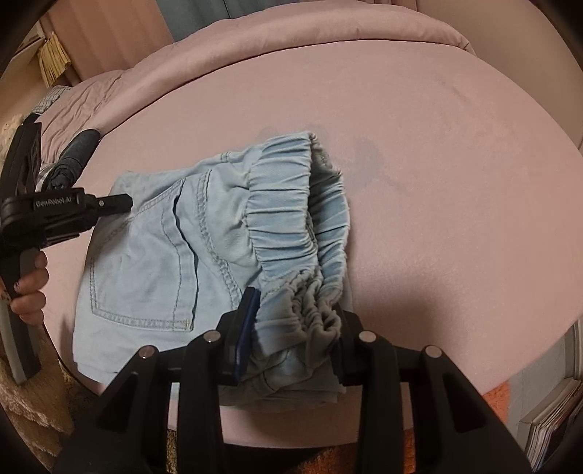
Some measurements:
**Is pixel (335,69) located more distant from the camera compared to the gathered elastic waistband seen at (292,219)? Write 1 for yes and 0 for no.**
1

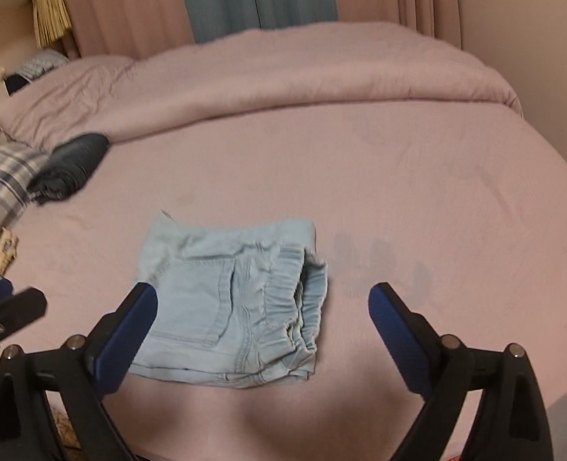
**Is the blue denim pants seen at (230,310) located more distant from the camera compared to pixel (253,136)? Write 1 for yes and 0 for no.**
0

